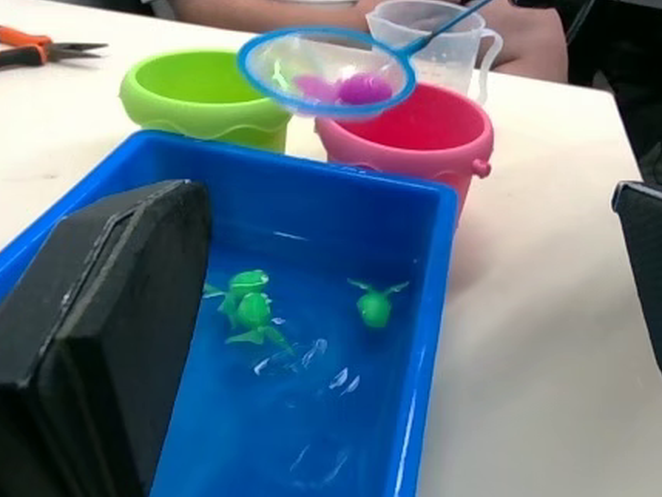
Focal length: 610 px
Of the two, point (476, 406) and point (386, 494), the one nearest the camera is point (386, 494).
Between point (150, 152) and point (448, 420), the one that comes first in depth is point (448, 420).
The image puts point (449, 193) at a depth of 0.318 meters.
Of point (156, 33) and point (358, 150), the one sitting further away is point (156, 33).
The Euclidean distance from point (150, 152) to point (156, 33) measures 0.426 meters.
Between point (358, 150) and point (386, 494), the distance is 0.195 meters.
